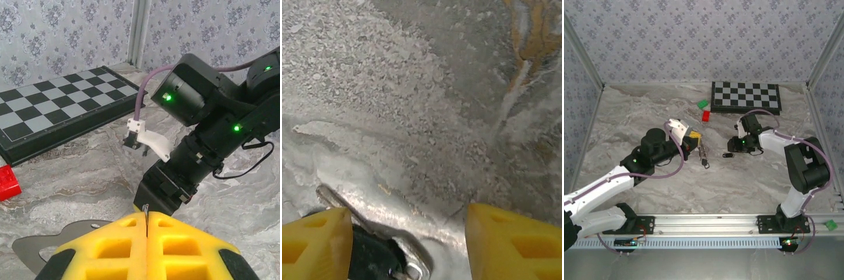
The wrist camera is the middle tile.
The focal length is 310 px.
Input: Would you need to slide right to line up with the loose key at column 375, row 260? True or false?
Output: false
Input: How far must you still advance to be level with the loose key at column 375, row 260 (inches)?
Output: about 0.3 in
